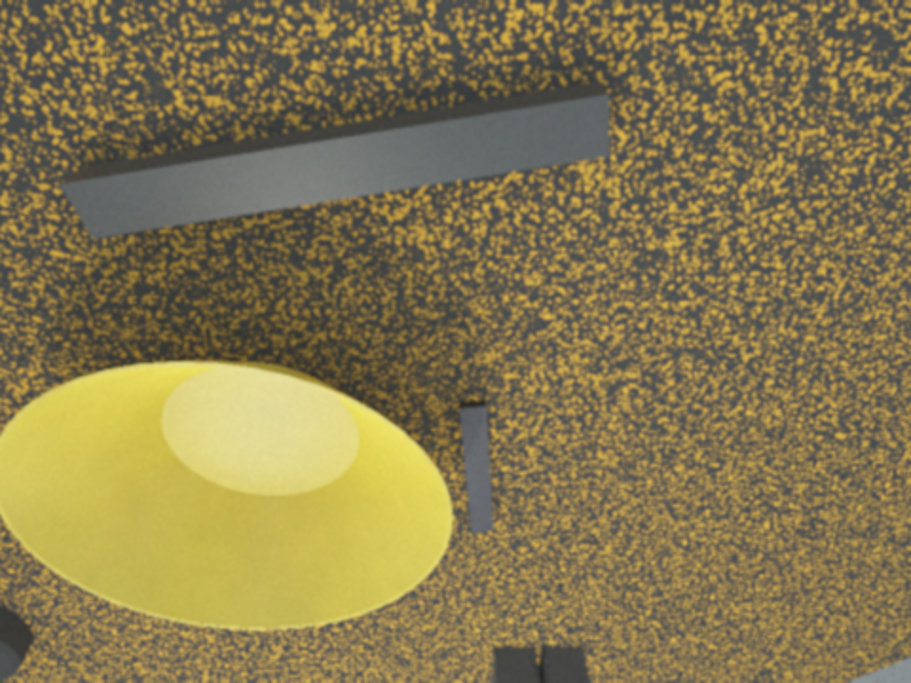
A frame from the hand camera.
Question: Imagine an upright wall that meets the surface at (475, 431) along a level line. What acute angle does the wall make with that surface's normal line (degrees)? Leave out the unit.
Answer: 0

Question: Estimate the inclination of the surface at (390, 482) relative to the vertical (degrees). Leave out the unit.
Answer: 41

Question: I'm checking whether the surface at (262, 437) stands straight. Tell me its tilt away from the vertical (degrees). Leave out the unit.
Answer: 90

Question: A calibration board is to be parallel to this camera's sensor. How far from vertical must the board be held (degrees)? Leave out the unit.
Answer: 51

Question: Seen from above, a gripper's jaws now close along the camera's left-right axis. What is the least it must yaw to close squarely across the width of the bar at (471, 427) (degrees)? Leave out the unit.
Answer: 2

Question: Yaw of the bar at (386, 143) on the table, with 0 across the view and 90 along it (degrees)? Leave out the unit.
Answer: 9

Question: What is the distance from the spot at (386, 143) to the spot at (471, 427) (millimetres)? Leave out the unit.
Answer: 147

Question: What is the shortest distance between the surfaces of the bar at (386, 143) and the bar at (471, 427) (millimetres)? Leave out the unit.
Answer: 116

